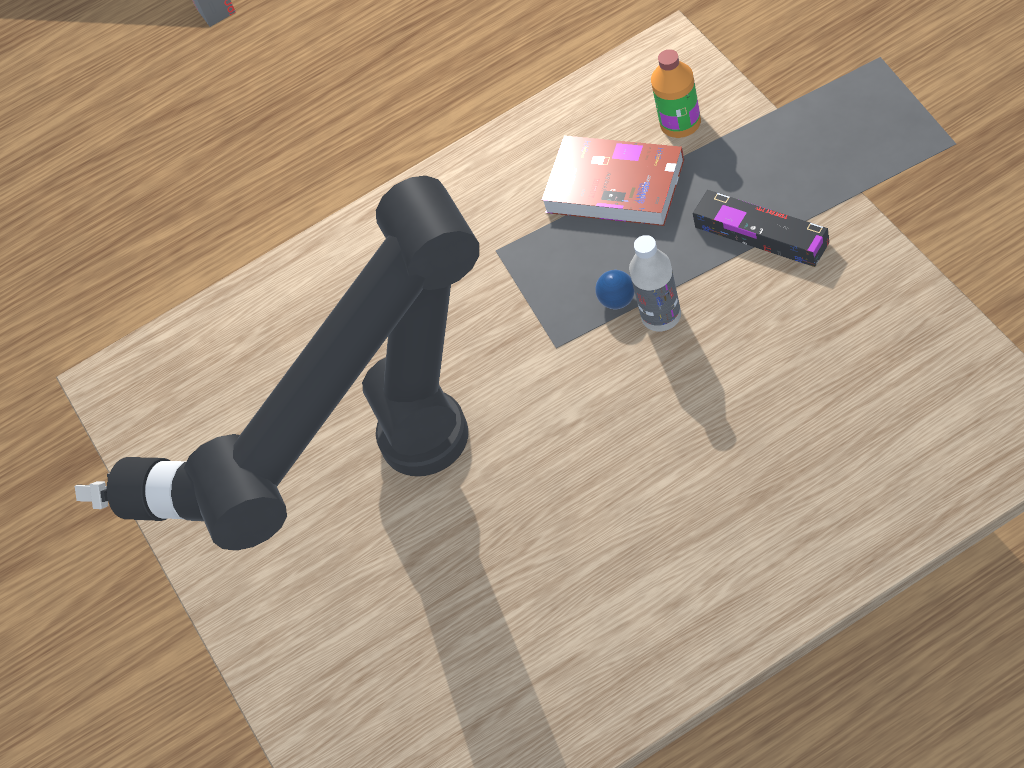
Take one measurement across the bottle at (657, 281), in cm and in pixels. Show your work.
Physical span ≈ 5.6 cm
Edges: (633, 287), (673, 278)
Span in the image = √((673 − 633)² + (287 − 278)²) = 41 px
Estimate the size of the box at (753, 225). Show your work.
Physical span ≈ 20.0 cm
Edges: (696, 207), (825, 249)
Span in the image = √((825 − 696)² + (249 − 207)²) = 136 px
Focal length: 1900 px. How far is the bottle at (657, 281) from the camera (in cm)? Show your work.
Distance = focal length × physical span ÷ span in the image = 1900 × 5.6 ÷ 41 = 259.5 cm
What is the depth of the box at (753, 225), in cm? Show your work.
Distance = focal length × physical span ÷ span in the image = 1900 × 20.0 ÷ 136 = 279.4 cm
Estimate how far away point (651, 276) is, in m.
2.598
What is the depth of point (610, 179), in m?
2.828
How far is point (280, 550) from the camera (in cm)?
262.3
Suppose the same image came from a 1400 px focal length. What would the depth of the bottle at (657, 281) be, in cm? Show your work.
Distance = focal length × physical span ÷ span in the image = 1400 × 5.6 ÷ 41 = 191.2 cm
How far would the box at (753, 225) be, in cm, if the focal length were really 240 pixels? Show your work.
Distance = focal length × physical span ÷ span in the image = 240 × 20.0 ÷ 136 = 35.3 cm
